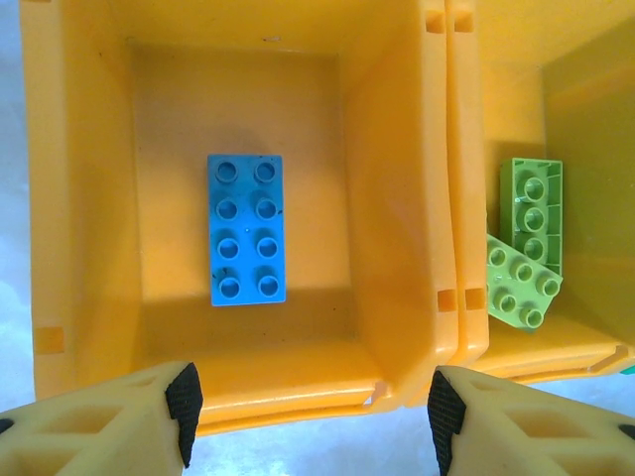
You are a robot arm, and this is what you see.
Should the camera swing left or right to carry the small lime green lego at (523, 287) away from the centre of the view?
left
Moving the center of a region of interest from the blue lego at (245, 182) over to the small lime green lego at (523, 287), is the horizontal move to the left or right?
right
